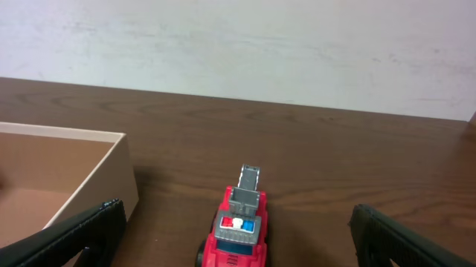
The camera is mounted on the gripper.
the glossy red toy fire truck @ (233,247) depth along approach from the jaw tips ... 8 cm.
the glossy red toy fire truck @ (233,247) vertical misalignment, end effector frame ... Down by 11 cm.
